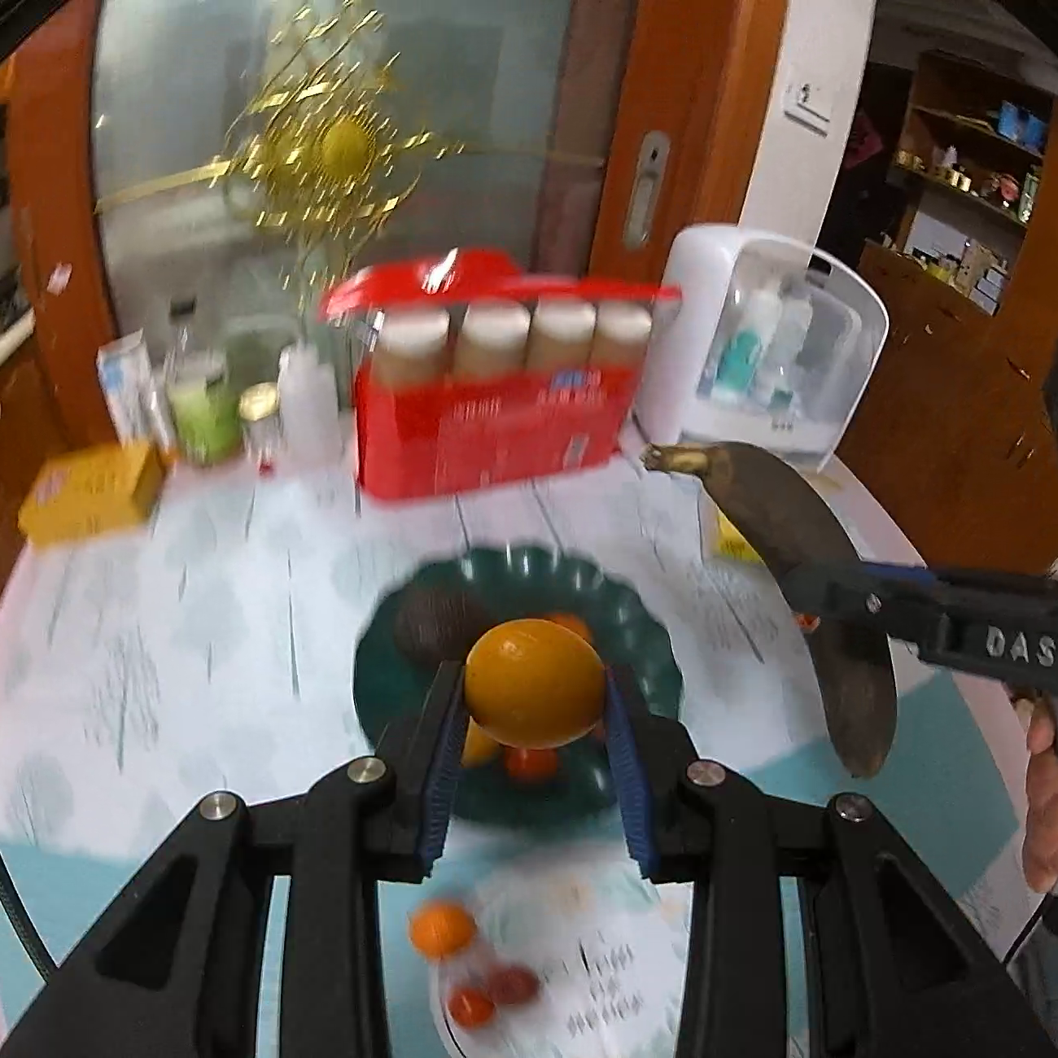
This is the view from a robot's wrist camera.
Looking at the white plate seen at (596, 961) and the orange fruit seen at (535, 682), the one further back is the white plate.
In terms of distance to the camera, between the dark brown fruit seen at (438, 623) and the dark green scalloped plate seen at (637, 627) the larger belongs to the dark green scalloped plate.
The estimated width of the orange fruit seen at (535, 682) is thirty-two millimetres.
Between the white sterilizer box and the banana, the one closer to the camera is the banana.
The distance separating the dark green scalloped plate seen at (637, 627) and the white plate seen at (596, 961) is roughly two hundred fifty-seven millimetres.
